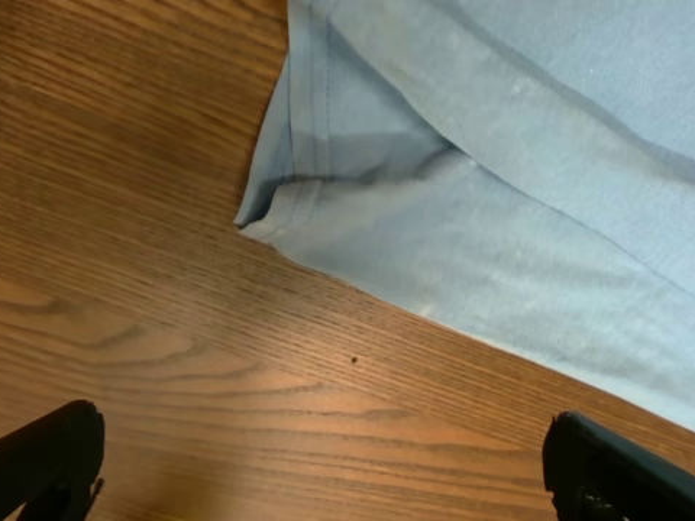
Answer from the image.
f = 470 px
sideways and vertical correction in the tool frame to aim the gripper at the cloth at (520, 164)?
The gripper should go 7.9 cm right and 2.4 cm up.

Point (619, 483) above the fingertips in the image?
No.

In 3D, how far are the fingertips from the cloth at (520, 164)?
14.5 cm, roughly.

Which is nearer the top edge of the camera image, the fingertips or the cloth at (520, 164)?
The cloth at (520, 164) is nearer the top of the camera image than the fingertips.

